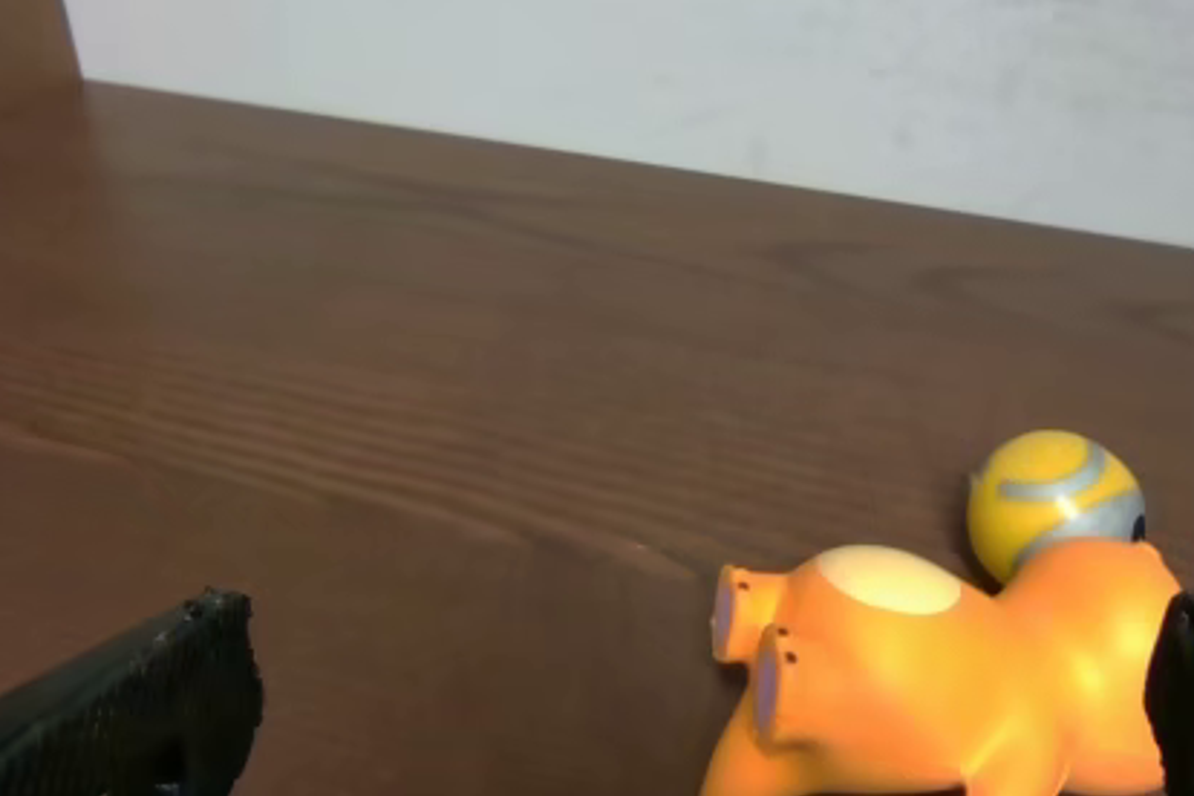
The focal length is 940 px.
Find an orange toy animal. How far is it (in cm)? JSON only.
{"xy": [930, 687], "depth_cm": 22.0}
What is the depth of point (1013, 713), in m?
0.23
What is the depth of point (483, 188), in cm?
57.2
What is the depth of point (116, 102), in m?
0.63
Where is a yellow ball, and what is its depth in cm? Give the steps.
Pixel: (1059, 494)
Edges: (971, 522), (1130, 470)
Size in the image = √((1130 − 971)² + (522 − 470)²) = 167 px
Physical size ≈ 5.4 cm
Distance from the camera = focal length × physical size / size in the image = 940 × 5.4 / 167 = 30.4 cm
